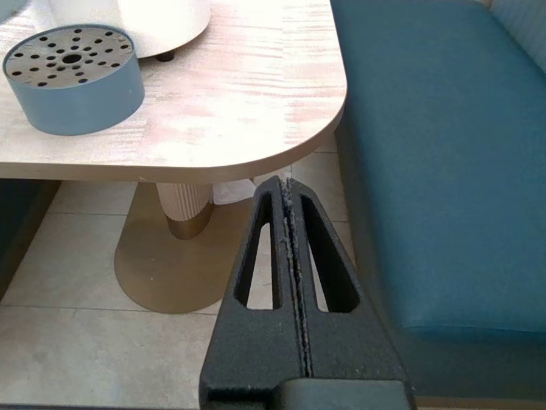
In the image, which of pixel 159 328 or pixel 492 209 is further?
pixel 159 328

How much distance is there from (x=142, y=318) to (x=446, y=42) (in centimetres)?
110.9

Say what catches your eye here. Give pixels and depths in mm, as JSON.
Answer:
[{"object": "bench", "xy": [456, 175], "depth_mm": 763}]

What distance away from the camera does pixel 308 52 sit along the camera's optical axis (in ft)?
1.52

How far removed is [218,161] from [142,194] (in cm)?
102.6

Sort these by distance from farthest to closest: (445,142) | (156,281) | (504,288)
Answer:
1. (156,281)
2. (445,142)
3. (504,288)

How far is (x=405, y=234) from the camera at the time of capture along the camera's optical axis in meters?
0.67

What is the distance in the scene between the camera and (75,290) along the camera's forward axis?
103.8 centimetres

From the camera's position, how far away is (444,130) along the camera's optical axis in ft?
2.79

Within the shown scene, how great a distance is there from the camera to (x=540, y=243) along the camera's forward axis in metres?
0.67

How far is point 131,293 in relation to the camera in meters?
1.04

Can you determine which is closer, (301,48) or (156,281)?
(301,48)

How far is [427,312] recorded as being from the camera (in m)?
0.59

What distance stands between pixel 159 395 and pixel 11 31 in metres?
0.78

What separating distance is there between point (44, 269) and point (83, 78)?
0.93 meters

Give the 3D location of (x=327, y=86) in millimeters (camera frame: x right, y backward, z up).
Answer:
(57, -416, 124)

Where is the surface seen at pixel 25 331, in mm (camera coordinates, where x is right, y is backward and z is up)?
(-636, -954, -324)

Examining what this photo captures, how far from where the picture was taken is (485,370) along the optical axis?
2.223ft
